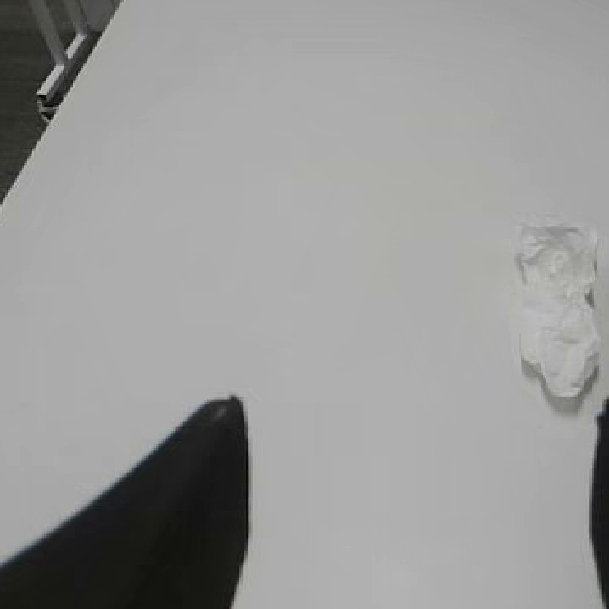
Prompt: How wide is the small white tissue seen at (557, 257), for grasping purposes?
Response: I'd say 3.6 centimetres.

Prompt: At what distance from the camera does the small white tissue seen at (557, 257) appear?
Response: Around 44.3 centimetres.

